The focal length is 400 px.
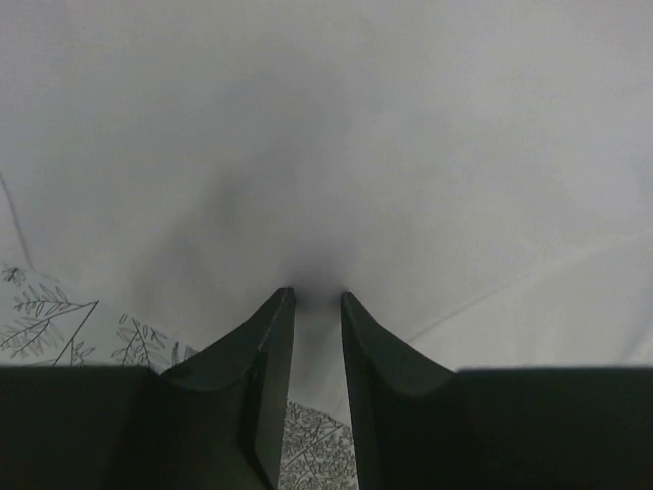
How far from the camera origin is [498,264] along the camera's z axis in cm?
14.4

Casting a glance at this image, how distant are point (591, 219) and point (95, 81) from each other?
16.5 cm

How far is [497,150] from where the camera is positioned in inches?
4.90

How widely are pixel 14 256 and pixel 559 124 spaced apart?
0.632 feet

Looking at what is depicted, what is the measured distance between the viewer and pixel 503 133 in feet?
0.400

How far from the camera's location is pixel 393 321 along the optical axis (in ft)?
0.515

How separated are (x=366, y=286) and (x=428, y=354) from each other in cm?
4.2

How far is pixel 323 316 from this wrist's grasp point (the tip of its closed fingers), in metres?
0.012

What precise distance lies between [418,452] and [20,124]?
0.146 meters

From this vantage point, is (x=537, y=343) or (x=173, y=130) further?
(x=537, y=343)

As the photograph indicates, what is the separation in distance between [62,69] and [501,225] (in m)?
0.146

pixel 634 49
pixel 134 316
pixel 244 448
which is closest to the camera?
pixel 244 448

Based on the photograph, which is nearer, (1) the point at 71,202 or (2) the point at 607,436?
(2) the point at 607,436

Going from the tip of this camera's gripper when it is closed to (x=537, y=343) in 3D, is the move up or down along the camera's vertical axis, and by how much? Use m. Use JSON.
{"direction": "down", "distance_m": 0.020}

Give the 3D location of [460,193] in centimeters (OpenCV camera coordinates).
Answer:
(4.7, -1.8, 13.2)

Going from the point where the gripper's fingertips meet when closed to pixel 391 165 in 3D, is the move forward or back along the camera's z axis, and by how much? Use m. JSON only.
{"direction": "back", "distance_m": 0.022}

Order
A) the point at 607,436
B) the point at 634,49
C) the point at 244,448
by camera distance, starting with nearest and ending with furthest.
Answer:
the point at 607,436
the point at 244,448
the point at 634,49

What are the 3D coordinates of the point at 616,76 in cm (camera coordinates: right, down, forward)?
(8.6, -5.0, 11.4)

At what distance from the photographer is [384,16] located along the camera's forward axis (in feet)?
0.354

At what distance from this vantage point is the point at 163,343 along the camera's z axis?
16.6 cm

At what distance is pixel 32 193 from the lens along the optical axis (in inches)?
5.31

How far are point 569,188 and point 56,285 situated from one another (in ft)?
0.617

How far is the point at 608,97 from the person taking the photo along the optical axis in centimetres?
11.6

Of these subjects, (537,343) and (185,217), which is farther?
(537,343)

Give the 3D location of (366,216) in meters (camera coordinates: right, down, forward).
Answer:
(0.016, -0.011, 0.136)

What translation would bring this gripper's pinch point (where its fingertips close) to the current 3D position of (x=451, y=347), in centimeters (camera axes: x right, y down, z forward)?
(5.6, 2.2, 1.3)

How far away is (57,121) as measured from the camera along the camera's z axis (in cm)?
12.3
